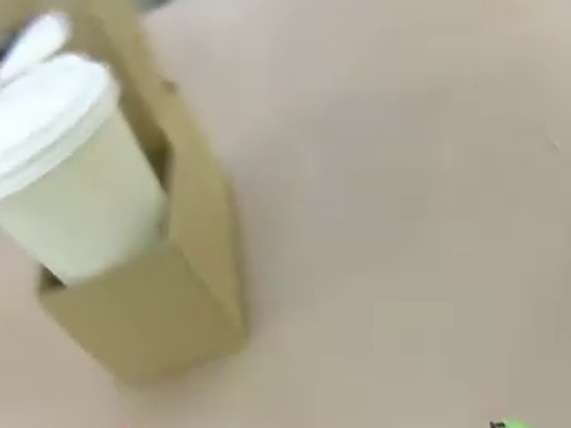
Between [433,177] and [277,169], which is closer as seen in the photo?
[433,177]

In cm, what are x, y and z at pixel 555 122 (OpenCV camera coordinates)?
(18.0, -6.5, 38.0)

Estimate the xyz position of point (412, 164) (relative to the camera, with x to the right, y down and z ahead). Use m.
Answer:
(0.084, -0.034, 0.401)

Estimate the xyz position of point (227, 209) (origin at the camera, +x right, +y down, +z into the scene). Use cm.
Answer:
(-4.0, -0.4, 42.2)

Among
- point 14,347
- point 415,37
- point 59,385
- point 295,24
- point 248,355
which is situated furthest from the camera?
point 295,24

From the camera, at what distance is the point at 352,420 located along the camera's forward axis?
0.918ft

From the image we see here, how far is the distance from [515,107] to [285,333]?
228 mm

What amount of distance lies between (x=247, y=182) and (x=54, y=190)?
0.700 feet

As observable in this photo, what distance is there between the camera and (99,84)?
0.261 m

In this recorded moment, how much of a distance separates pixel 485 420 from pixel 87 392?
0.802ft

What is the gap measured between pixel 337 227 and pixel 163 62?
0.412 metres

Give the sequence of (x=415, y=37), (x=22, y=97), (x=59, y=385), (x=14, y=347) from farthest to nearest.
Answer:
(x=415, y=37) → (x=14, y=347) → (x=59, y=385) → (x=22, y=97)

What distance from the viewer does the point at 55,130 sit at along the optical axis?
0.793ft

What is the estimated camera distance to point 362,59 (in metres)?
0.531

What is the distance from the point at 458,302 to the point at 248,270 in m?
0.138

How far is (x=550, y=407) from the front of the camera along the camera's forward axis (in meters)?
0.245

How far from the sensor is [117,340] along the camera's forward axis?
1.060 feet

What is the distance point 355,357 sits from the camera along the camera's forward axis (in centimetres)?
30.6

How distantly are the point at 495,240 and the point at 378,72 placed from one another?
226mm

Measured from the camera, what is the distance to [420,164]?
1.306ft

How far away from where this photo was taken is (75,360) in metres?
0.388

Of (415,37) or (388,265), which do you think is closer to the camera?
(388,265)

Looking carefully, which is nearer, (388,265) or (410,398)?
(410,398)
